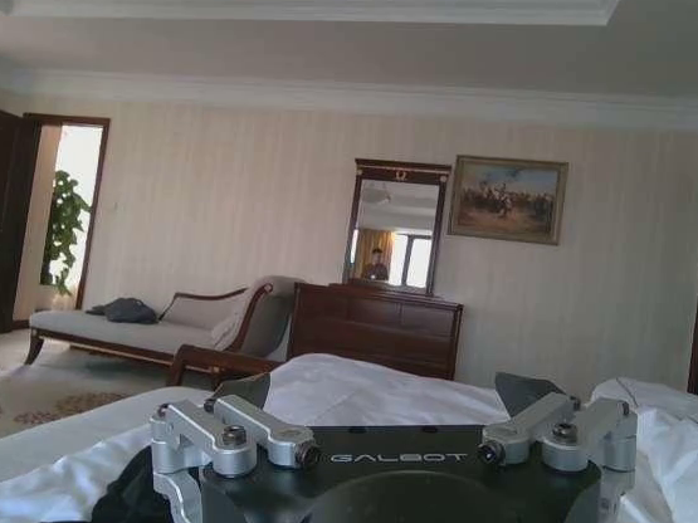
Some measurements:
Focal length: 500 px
Compared with point x=577, y=389, is point x=238, y=245 closer to the camera? Answer yes or no.
Answer: no
Give me the range from the camera to point x=54, y=294. Measure in m. Round it.
Answer: 4.9
Identify the one closer to the camera: point x=546, y=357 or point x=589, y=44.
Answer: point x=589, y=44
Looking at this photo, what's the depth of point x=327, y=63 in m? Round it.
Answer: 3.6
Along the viewing direction, how far away is point x=575, y=213 in m? Round it.
Answer: 3.5
